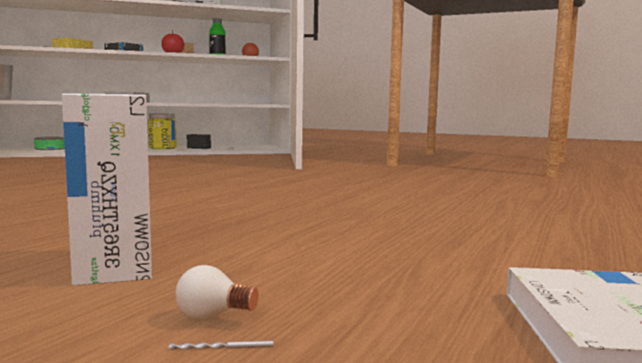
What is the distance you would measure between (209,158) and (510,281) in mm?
1174

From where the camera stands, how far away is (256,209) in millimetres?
797

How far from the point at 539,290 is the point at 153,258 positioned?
0.35m

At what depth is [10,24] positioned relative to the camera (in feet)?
5.35

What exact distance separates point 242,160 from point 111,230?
1009 mm

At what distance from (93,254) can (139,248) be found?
0.122 feet

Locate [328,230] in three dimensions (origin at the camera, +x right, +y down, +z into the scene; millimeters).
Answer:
(9, 60, 669)

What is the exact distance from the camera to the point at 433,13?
1663 mm

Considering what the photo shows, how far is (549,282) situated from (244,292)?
22.8 centimetres

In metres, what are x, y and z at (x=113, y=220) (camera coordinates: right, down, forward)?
(-0.174, 0.033, 0.455)

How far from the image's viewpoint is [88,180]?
1.457ft

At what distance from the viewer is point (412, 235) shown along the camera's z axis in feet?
2.15

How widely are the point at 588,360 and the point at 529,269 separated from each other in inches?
5.63

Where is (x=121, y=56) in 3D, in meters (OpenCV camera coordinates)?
(-0.588, -0.368, 1.603)

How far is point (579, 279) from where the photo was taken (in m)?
0.42

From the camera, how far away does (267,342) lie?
343 millimetres

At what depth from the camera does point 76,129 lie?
0.44 meters

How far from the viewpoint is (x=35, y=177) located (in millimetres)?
1088
